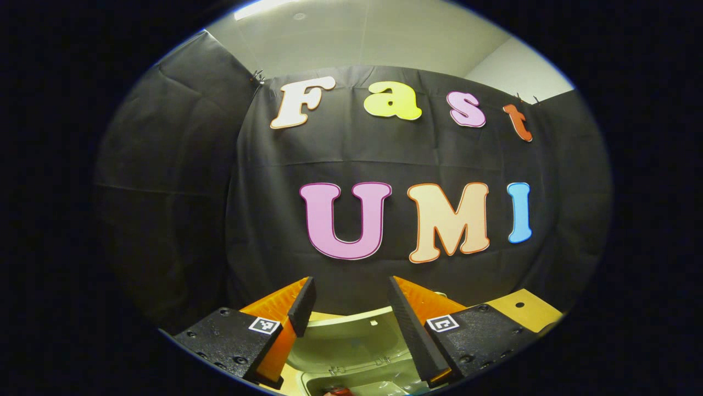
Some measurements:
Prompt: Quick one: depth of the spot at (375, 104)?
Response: 58.0 cm.

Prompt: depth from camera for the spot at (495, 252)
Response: 50.2 cm.

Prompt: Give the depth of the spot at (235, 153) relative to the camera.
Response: 61.1 cm.

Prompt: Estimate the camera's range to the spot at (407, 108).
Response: 56.9 cm.

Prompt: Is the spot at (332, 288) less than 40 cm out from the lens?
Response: No.

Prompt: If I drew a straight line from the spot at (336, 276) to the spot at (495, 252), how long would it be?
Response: 63.9 cm.

